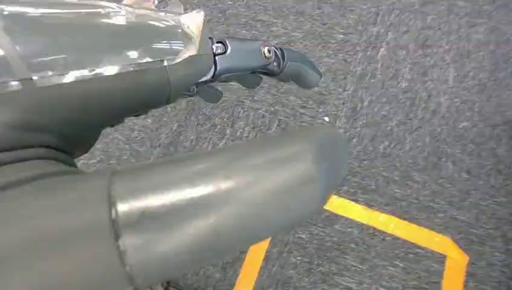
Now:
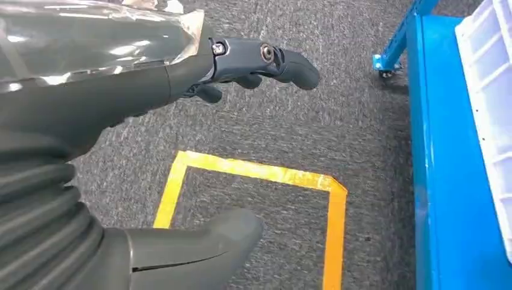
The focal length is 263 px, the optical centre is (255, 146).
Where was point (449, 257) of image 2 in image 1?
out of view
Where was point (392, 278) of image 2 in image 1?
out of view
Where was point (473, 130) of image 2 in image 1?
out of view
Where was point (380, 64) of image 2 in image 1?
hidden
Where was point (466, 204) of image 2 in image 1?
out of view
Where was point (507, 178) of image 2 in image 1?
out of view
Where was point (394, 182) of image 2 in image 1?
hidden
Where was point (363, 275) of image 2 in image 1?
out of view
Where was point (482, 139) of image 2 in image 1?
out of view
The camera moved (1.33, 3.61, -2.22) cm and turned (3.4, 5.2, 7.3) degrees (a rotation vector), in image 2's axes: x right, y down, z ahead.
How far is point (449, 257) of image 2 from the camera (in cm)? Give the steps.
Same point in image 1: out of view, so can't triangulate
Depth by eye ≈ 38.0 cm
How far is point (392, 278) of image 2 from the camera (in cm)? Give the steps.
Same point in image 1: out of view, so can't triangulate
Depth by eye ≈ 59.0 cm
